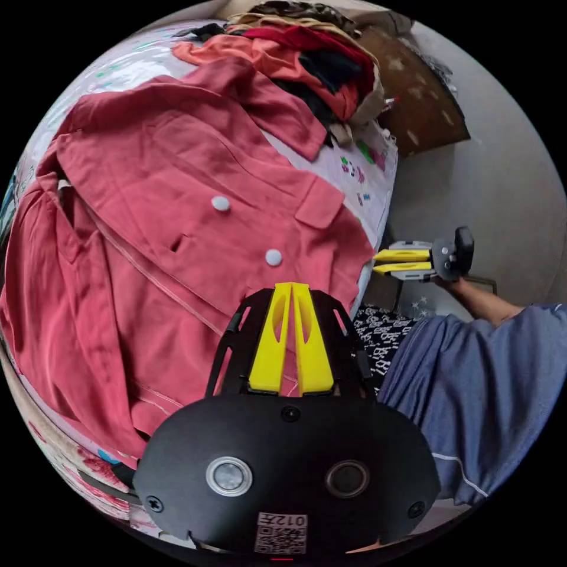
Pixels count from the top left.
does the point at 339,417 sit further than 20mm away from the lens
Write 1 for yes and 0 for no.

1

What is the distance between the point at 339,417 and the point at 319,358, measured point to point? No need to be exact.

~30mm

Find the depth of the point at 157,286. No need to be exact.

~171mm

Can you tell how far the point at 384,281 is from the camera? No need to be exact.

~2224mm

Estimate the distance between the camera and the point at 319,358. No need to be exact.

~72mm

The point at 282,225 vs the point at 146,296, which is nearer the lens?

the point at 146,296

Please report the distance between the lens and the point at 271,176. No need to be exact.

~250mm

